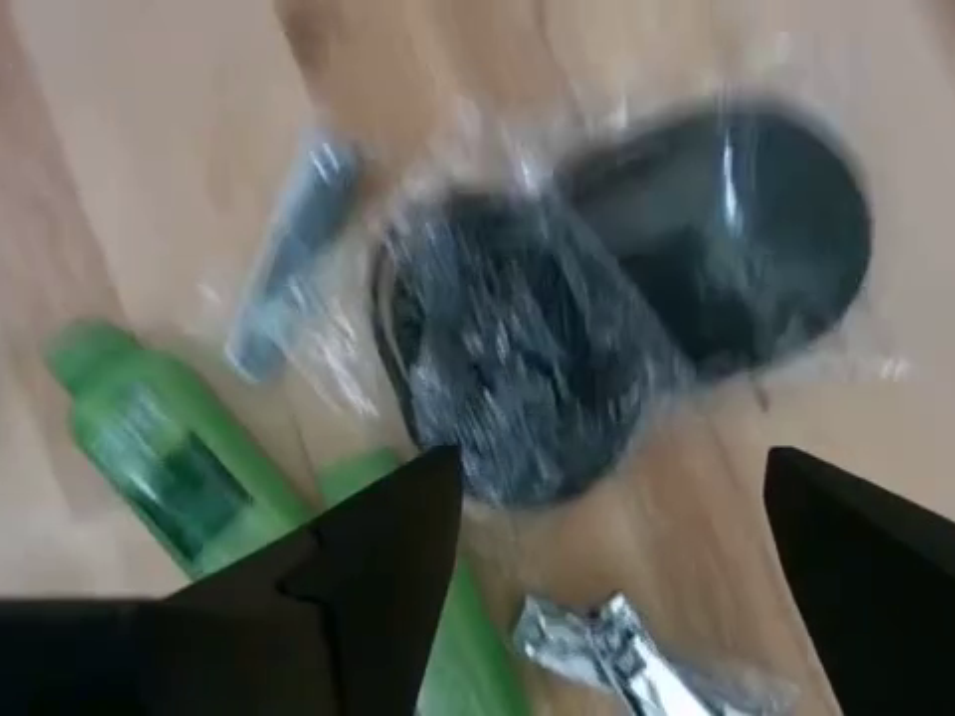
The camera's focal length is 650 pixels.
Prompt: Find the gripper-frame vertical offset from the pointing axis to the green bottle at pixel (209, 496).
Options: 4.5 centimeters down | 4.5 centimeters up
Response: 4.5 centimeters down

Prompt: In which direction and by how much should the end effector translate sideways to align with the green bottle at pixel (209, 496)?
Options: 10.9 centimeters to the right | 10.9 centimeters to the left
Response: 10.9 centimeters to the left

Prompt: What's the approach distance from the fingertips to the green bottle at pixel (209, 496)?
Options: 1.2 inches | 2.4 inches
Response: 2.4 inches

